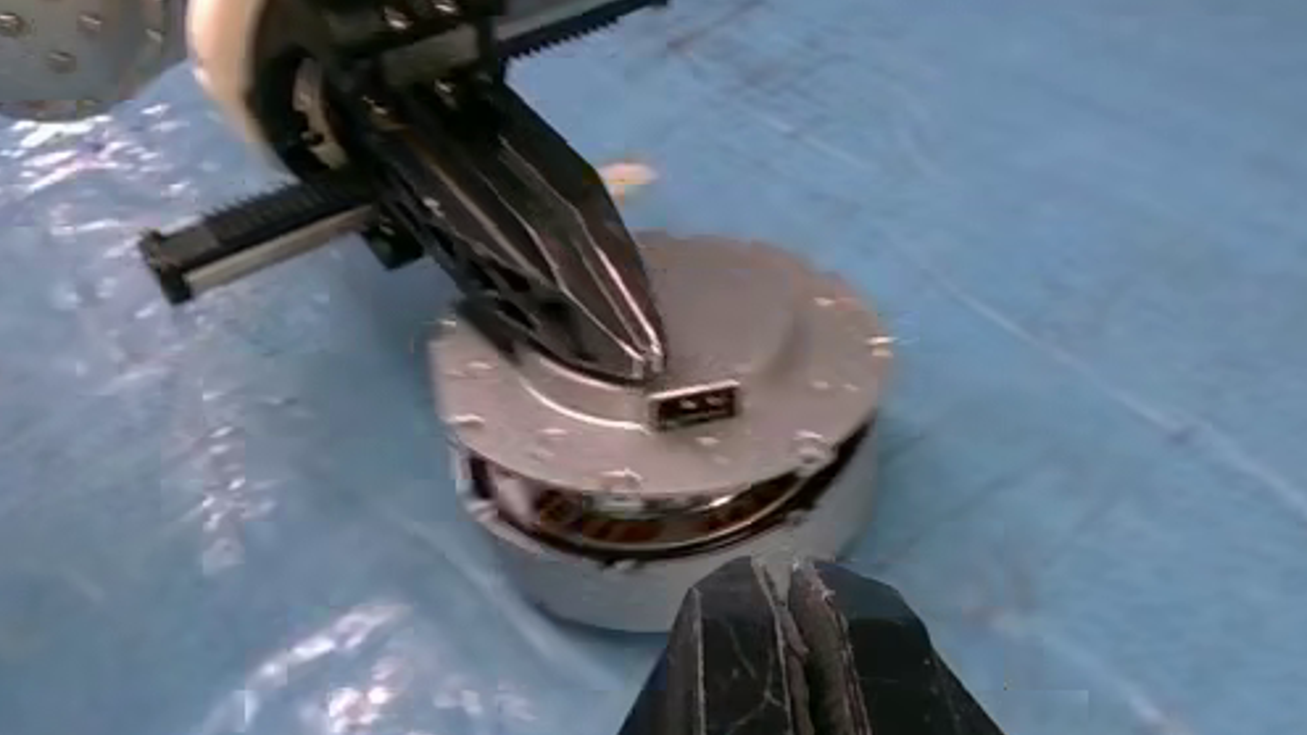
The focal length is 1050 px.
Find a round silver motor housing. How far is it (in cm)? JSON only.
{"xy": [610, 493], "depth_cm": 18.7}
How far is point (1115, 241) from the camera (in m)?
0.269
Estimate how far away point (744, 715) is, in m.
0.072
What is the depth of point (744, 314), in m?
0.206
